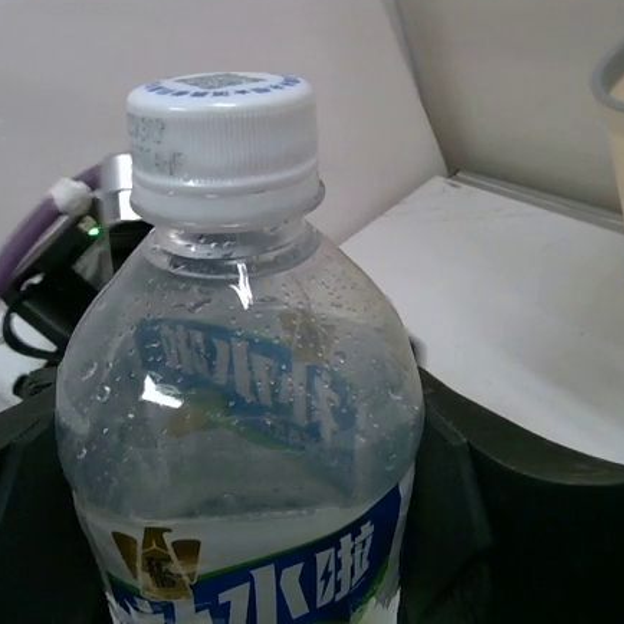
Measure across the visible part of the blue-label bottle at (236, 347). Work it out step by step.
Physical size ≈ 6.0 cm
Opposite edges: (68, 347), (410, 347)
Size in pixels = 410 − 68 = 342 px
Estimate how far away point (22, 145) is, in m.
0.729
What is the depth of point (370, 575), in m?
0.091
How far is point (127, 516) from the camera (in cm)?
8.1
